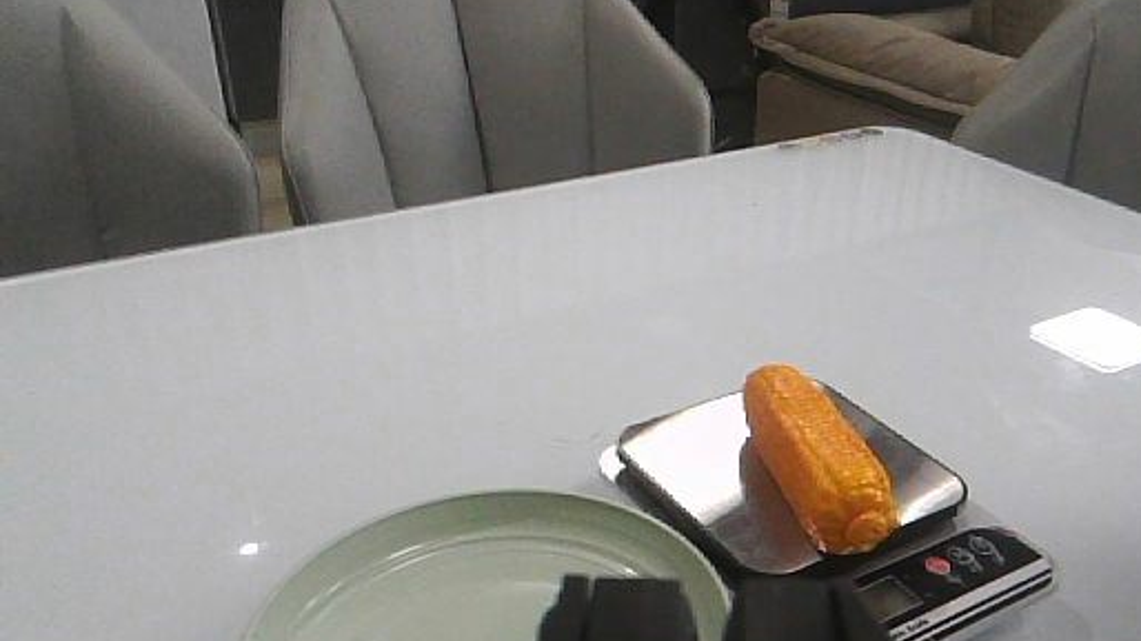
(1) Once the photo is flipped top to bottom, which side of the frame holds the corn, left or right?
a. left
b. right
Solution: b
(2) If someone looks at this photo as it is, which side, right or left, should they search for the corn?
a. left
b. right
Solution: b
